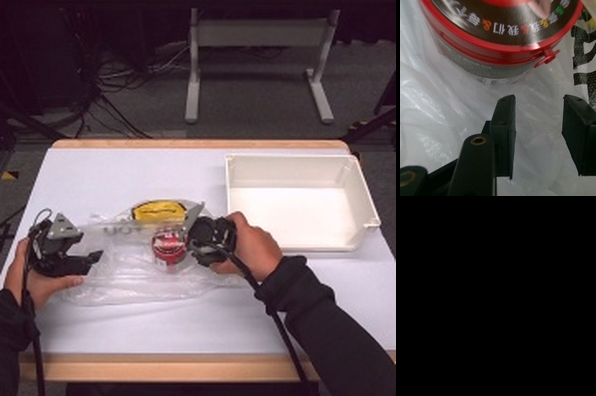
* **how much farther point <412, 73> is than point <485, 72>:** 4.1 centimetres
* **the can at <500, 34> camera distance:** 6.1 centimetres
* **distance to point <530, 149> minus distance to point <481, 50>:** 6.9 centimetres
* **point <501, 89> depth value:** 13.5 centimetres
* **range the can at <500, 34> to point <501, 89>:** 7.6 centimetres
